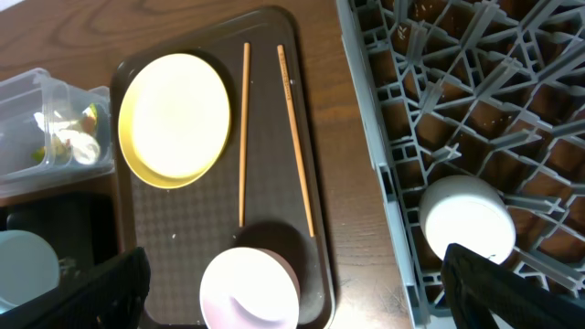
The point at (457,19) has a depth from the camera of 0.31 metres.
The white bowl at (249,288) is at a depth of 0.37 metres.
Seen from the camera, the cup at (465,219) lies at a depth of 0.22 metres.
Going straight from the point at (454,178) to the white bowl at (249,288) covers 0.27 metres.
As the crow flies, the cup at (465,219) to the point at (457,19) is 0.22 metres.
